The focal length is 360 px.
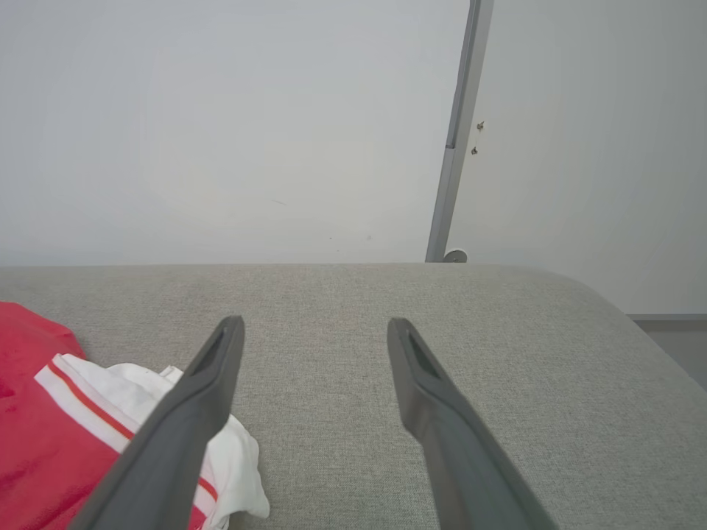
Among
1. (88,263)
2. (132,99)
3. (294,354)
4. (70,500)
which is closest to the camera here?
(70,500)

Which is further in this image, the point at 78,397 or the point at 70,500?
the point at 78,397

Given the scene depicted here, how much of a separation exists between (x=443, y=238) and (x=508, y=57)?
0.30m

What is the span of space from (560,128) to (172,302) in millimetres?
659

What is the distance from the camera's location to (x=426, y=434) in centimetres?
8.1

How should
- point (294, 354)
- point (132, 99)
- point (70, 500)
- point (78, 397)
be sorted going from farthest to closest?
point (132, 99), point (294, 354), point (78, 397), point (70, 500)

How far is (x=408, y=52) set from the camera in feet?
1.65

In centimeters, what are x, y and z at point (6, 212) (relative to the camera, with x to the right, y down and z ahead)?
(-55.5, -8.5, 50.7)

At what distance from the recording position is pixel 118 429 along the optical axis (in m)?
0.17

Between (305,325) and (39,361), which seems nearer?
(39,361)

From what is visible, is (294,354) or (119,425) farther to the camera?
(294,354)

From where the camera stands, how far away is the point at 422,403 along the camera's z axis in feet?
0.28

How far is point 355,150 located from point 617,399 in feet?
1.40

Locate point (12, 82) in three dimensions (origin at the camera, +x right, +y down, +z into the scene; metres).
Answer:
(-0.458, -0.248, 0.424)

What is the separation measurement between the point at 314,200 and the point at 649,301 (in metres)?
0.80

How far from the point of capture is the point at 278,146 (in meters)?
0.53

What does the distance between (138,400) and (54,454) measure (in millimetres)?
45

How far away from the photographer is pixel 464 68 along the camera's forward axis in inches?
21.40

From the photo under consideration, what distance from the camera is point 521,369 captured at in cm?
31.0

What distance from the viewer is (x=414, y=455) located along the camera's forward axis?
0.760ft

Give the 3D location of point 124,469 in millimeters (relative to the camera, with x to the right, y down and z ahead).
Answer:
(-39, 35, 57)

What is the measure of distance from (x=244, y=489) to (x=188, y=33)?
1.691 ft

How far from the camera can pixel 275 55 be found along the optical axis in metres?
0.47
